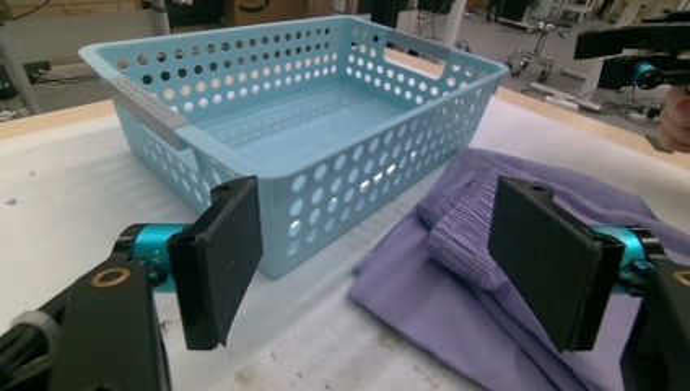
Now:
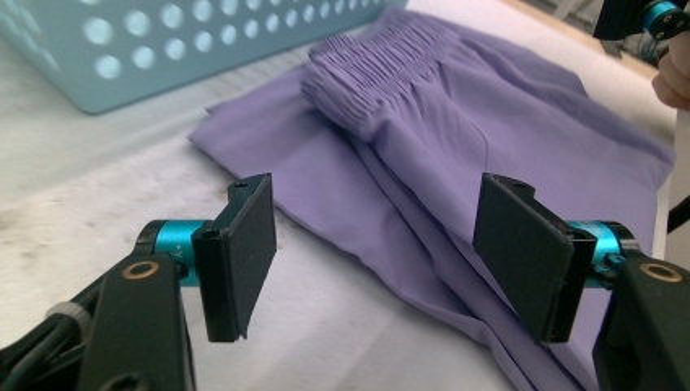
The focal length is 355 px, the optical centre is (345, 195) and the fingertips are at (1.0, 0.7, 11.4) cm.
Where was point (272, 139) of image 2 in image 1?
[408, 289]
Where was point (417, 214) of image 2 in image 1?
[545, 356]
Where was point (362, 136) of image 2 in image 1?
[483, 287]
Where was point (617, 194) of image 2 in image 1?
out of view
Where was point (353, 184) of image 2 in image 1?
[482, 328]
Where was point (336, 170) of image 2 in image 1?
[464, 314]
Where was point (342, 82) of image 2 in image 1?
[462, 245]
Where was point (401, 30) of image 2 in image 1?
[485, 180]
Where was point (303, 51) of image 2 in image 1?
[404, 198]
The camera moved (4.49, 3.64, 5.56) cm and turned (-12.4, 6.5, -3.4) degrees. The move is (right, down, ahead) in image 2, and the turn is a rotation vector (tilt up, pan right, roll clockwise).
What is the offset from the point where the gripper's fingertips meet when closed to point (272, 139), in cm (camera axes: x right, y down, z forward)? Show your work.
In image 1: (408, 289)
Lens distortion: small
With the camera's turn undone = (408, 289) rotated by (12.4, -6.5, 3.4) degrees = (362, 212)
Shift in x = 362 − 272 = 90 px
Pixels from centre = 362 − 345 = 17 px
Depth = (focal length × move right − pixels from centre × move ahead) ÷ shift = (355 × 4.49 − 17 × 5.56) ÷ 90 = (1593.95 − 94.52) ÷ 90 = 1499.43 ÷ 90 = 16.7 cm
Right of the camera = (x − centre x) × depth ÷ focal length = (272 − 345) × 16.7 ÷ 355 = -3.4 cm
Down from the camera = (y − centre y) × depth ÷ focal length = (139 − 195) × 16.7 ÷ 355 = -2.6 cm
From the fingertips = (right, down, depth) − fingertips = (-3.4, -2.6, 16.7) − (1.0, 0.7, 11.4) = (-4.4, -3.3, 5.3) cm
If I closed now, would that point be between the fingertips? no
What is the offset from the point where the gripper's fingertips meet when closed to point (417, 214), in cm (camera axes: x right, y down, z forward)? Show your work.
In image 1: (545, 356)
Lens distortion: small
With the camera's turn undone = (545, 356) rotated by (12.4, -6.5, 3.4) degrees = (477, 274)
Shift in x = 477 − 417 = 60 px
Pixels from centre = 477 − 345 = 132 px
Depth = (focal length × move right − pixels from centre × move ahead) ÷ shift = (355 × 4.49 − 132 × 5.56) ÷ 60 = (1593.95 − 733.92) ÷ 60 = 860.03 ÷ 60 = 14.3 cm
Right of the camera = (x − centre x) × depth ÷ focal length = (417 − 345) × 14.3 ÷ 355 = 2.9 cm
Down from the camera = (y − centre y) × depth ÷ focal length = (214 − 195) × 14.3 ÷ 355 = 0.8 cm
From the fingertips = (right, down, depth) − fingertips = (2.9, 0.8, 14.3) − (1.0, 0.7, 11.4) = (1.9, 0.1, 2.9) cm
If I closed now, would that point be between the fingertips? no
